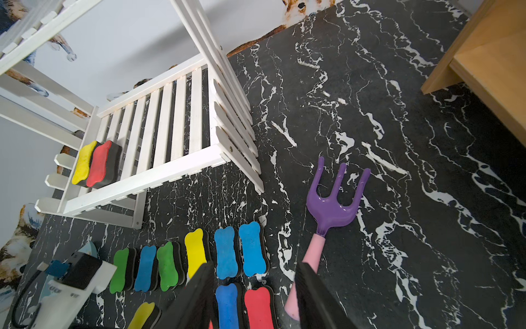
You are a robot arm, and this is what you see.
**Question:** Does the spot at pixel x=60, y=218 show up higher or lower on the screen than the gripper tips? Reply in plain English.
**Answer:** In the 2D image, the spot at pixel x=60, y=218 appears higher than the gripper tips.

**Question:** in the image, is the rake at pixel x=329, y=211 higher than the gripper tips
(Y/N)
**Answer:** Y.

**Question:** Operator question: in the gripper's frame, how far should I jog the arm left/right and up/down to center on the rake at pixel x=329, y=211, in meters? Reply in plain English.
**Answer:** In the end effector's frame, pointing the fingers straight at the rake at pixel x=329, y=211 calls for a shift of 0.108 meters right and 0.087 meters down.

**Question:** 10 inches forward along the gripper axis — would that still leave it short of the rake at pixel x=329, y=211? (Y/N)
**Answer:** N

